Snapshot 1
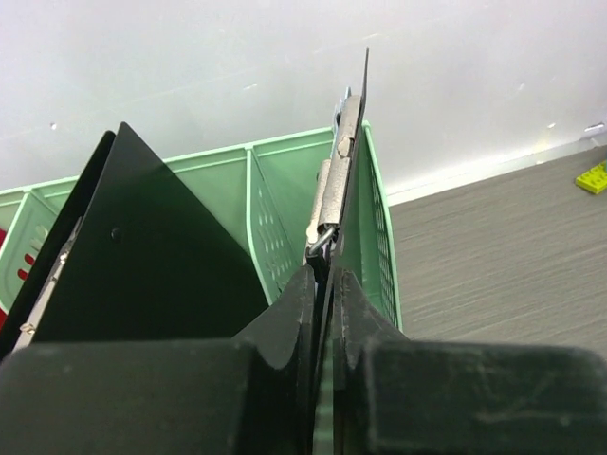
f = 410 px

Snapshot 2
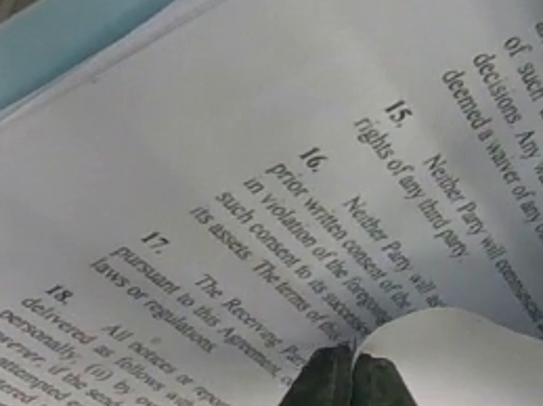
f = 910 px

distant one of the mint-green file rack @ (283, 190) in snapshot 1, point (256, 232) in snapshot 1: mint-green file rack @ (283, 190) in snapshot 1
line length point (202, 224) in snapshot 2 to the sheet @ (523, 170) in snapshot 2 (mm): 58
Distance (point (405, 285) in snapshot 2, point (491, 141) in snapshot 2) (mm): 33
